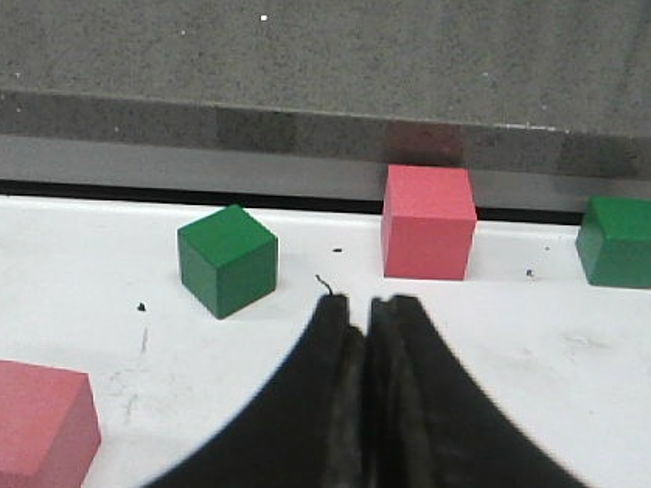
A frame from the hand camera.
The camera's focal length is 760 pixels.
> Point x=355, y=376 closer than 17 cm to the lens?
Yes
> Point x=250, y=98 closer than 40 cm to the lens?
No
> Point x=288, y=241 closer than 140 cm to the lens?
Yes
